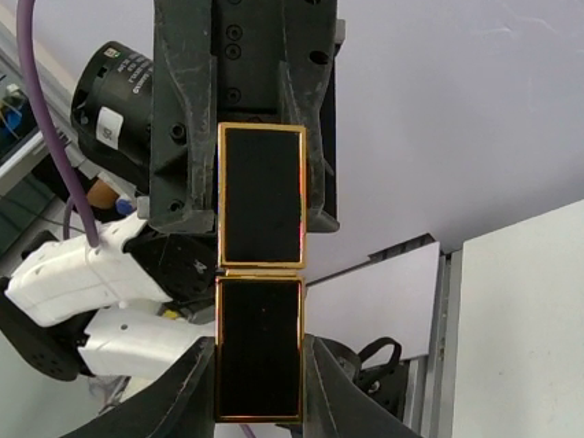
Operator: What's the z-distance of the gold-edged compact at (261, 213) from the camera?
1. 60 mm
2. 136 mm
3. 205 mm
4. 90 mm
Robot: 2
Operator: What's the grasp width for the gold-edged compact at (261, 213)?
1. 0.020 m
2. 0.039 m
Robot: 1
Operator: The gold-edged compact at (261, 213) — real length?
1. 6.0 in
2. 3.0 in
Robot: 2
